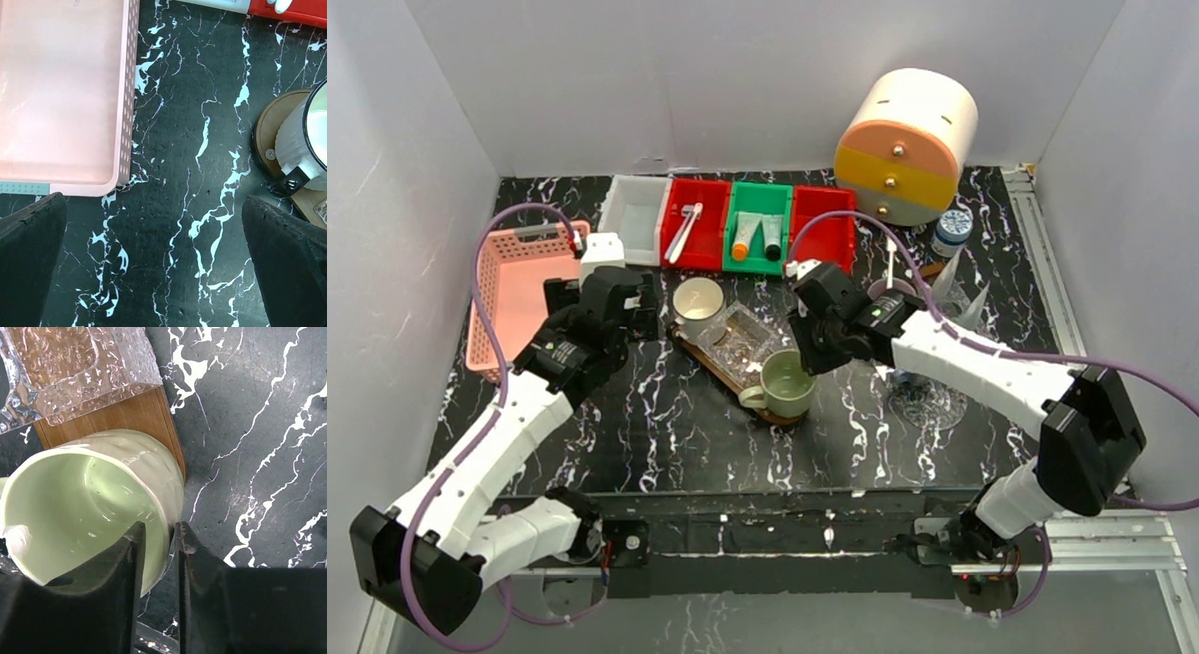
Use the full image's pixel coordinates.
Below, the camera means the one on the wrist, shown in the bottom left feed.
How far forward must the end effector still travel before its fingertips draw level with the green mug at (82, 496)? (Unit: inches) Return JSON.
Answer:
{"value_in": 1.8}
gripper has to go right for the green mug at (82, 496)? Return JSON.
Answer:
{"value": false}
